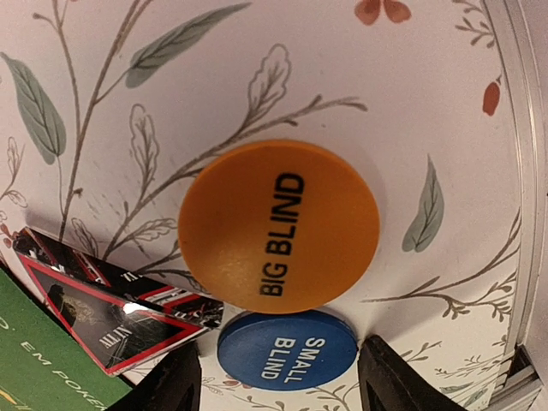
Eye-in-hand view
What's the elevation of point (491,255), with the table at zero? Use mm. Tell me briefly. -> Its height is 0 mm.
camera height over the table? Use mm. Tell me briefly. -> It's 59 mm up.
